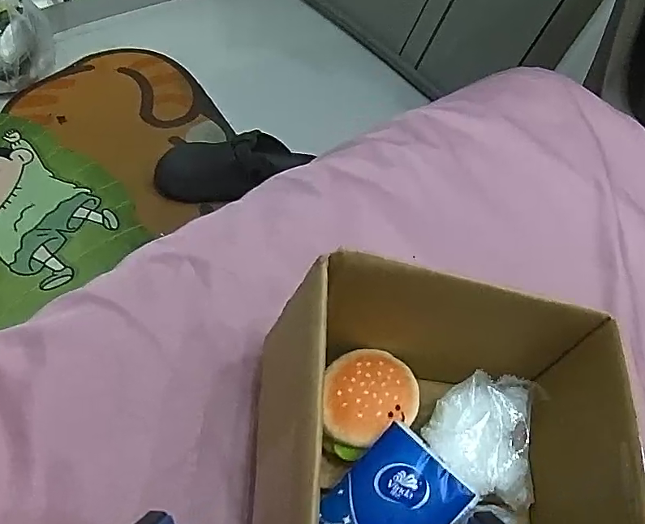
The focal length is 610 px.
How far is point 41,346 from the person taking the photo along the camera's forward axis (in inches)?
10.68

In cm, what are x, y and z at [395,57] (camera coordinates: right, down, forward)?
(16.9, -48.9, 137.2)

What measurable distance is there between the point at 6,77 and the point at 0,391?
0.899 m

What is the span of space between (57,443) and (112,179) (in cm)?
74.2

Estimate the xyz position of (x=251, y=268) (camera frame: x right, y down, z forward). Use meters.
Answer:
(-0.039, 0.003, 0.334)

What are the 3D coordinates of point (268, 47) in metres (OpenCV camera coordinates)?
(-0.118, -0.484, 1.291)

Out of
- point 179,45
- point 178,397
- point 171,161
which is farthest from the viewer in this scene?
point 179,45

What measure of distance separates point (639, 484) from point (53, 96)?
1.078m

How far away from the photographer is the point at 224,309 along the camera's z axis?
12.30 inches

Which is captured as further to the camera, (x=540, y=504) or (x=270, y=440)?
(x=540, y=504)

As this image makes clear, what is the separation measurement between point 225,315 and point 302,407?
107 millimetres

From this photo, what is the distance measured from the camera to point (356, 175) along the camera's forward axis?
0.407 m

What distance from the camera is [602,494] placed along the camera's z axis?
0.799ft

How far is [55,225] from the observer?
841mm

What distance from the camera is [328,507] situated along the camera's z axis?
24.5 centimetres

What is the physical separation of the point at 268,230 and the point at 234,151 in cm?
63.0

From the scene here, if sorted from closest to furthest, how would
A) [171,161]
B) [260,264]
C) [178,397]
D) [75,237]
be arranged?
[178,397] < [260,264] < [75,237] < [171,161]

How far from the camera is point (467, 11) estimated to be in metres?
1.199

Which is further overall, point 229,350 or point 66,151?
point 66,151

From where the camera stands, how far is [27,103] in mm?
976

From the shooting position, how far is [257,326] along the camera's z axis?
312 millimetres

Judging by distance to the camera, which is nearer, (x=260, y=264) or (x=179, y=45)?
(x=260, y=264)

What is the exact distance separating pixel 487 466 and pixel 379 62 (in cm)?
125.9
